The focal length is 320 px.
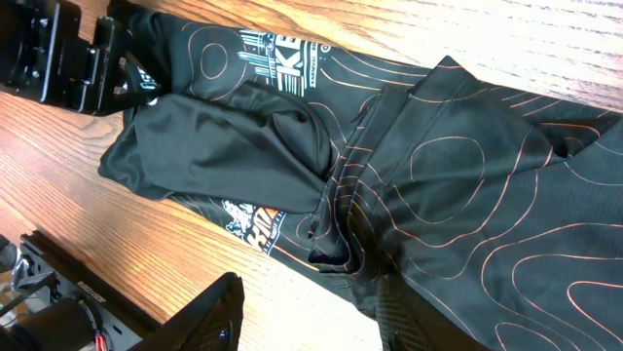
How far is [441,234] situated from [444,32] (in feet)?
0.43

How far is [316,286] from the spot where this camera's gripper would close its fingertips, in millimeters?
190

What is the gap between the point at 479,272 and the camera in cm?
20.6

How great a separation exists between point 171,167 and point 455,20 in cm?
25.0

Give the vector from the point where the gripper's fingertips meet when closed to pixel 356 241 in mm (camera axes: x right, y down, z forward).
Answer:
(35, 14, 135)

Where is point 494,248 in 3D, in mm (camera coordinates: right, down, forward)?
(119, 47, 201)

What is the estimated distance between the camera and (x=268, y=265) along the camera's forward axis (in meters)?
0.29

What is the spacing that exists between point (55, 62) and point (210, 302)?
0.20 m

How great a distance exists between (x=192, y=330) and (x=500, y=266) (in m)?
0.20

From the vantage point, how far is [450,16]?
0.636 ft

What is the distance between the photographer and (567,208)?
0.598 feet

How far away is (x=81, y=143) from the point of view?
1.194ft

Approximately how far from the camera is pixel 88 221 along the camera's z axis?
391mm

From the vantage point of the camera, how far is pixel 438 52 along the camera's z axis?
200mm

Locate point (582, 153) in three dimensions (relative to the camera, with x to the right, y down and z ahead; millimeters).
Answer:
(152, -11, 173)

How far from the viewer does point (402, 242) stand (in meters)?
0.22

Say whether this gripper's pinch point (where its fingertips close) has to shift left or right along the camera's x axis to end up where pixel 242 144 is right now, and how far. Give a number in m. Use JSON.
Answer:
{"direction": "left", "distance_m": 0.051}

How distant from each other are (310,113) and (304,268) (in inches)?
5.32

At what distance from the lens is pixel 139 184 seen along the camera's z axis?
1.020ft

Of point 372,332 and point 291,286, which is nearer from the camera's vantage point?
point 372,332

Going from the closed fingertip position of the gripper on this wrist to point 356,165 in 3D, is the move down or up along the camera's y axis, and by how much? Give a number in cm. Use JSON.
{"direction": "up", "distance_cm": 4.1}

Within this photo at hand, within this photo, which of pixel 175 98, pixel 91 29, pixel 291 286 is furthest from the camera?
pixel 91 29

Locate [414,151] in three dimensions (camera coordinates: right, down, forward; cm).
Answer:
(6.9, -1.5, 20.6)

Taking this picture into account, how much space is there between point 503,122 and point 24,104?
0.52 m

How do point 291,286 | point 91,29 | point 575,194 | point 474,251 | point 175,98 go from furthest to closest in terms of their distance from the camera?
point 91,29, point 291,286, point 175,98, point 474,251, point 575,194

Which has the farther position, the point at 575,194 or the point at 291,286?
the point at 291,286

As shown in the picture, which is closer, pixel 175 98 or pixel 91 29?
pixel 175 98
